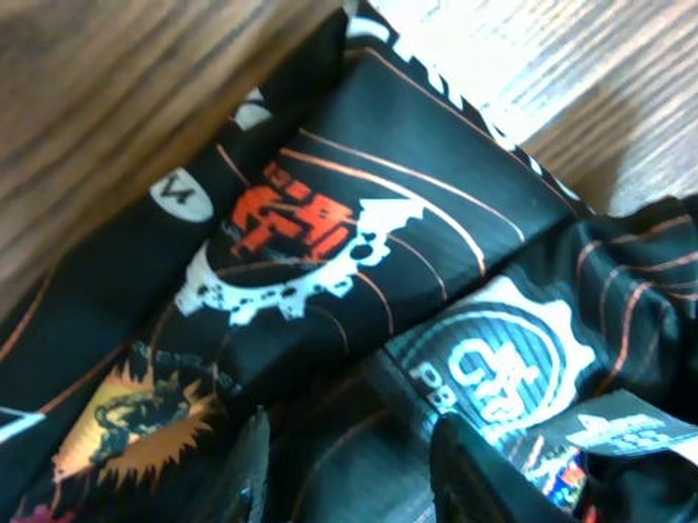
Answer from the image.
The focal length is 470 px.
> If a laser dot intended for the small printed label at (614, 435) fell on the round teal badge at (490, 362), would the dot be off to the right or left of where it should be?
left
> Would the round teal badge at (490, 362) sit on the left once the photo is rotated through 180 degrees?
yes
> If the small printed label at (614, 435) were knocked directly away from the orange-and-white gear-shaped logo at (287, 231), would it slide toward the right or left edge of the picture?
right
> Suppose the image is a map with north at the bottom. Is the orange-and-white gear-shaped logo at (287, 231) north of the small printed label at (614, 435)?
no
